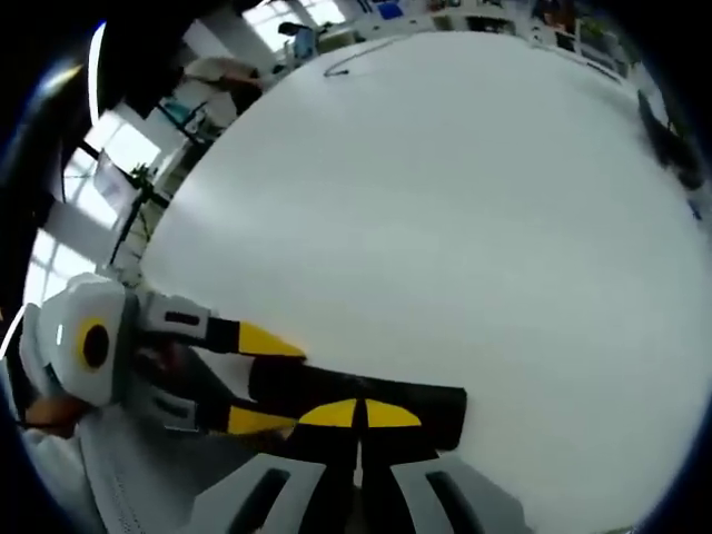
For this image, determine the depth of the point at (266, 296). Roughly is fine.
21 cm.
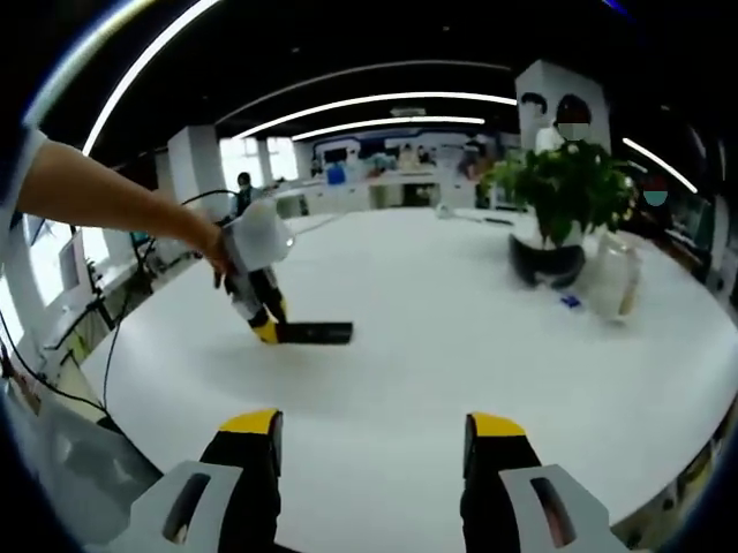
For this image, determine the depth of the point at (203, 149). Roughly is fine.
257 cm.
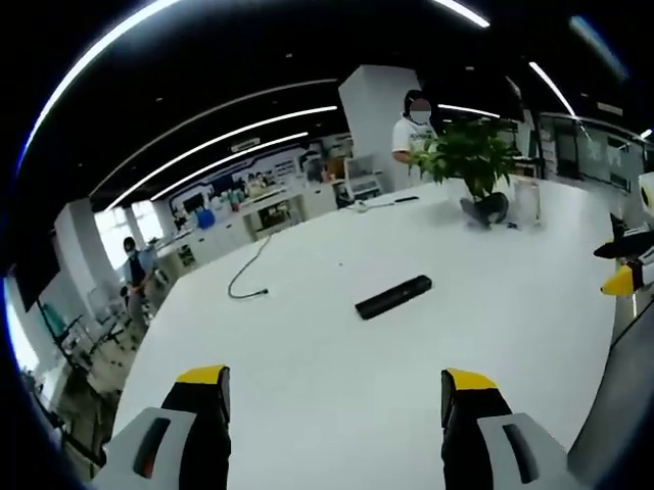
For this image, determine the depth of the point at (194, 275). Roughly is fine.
84 cm.
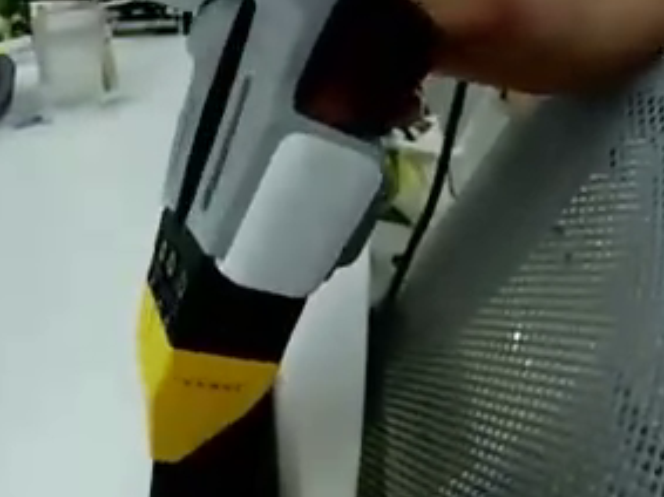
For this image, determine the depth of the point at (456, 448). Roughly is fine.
14 cm.
